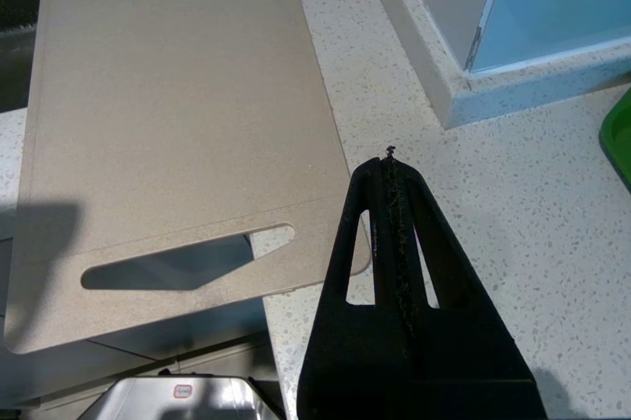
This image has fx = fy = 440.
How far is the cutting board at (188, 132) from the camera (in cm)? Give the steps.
True span ~ 26.3 cm
Edges: (21, 169), (329, 101)
Span in the image = sqrt((329 - 21)**2 + (169 - 101)**2) = 315 px
Depth = focal length * true span / span in the image = 440 * 26.3 / 315 = 36.7 cm
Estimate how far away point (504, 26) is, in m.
0.301
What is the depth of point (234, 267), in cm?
32.0
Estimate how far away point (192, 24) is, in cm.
43.4
